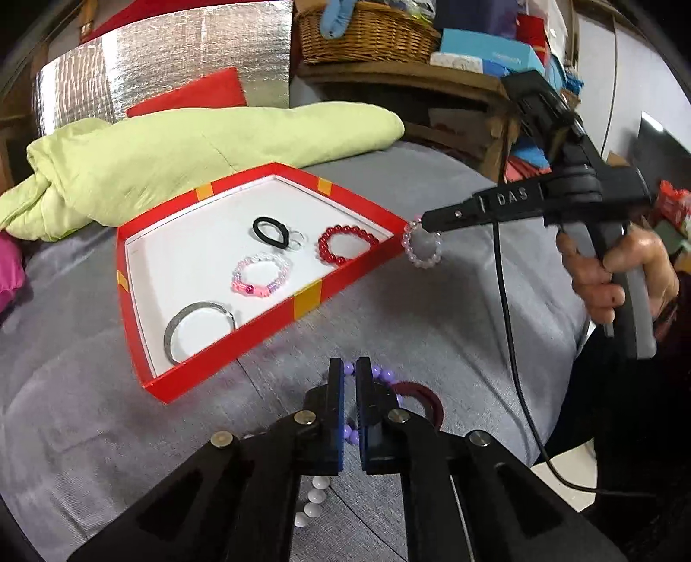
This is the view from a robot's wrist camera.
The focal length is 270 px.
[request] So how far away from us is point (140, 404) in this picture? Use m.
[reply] Somewhere near 0.140 m.
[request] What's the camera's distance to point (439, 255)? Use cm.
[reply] It's about 22.5 cm away.
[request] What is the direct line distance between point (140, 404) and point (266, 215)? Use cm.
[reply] Approximately 24.8 cm.
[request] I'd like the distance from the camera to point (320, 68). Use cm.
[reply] It's 69.1 cm away.
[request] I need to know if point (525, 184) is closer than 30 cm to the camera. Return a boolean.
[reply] true
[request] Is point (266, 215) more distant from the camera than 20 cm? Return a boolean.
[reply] true
